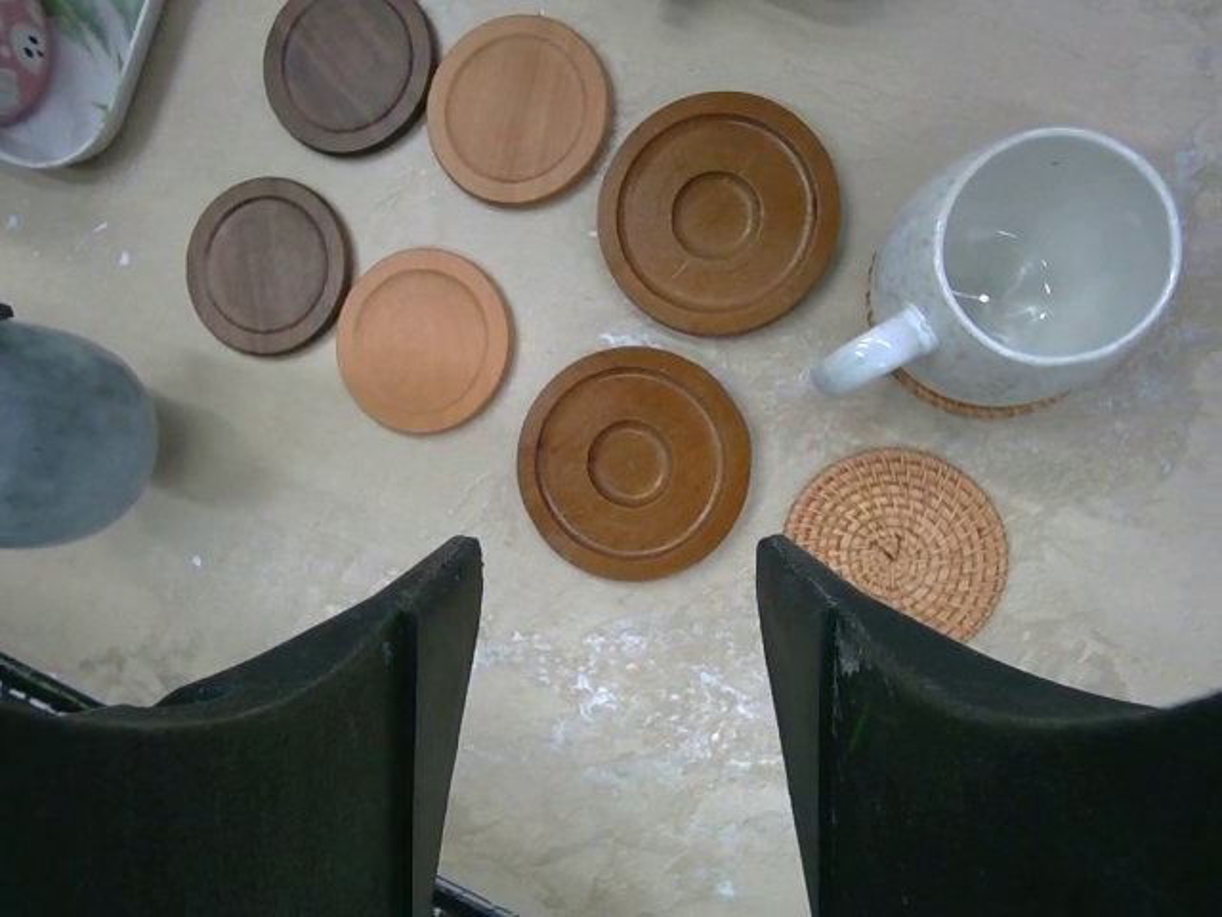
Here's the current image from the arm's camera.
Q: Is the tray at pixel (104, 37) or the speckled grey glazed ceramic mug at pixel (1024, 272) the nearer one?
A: the speckled grey glazed ceramic mug
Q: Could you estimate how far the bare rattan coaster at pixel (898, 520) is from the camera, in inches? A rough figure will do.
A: about 13 in
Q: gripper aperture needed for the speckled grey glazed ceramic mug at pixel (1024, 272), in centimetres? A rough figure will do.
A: about 9 cm
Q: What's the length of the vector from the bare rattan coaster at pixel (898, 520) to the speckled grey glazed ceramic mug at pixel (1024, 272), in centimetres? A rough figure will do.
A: about 12 cm
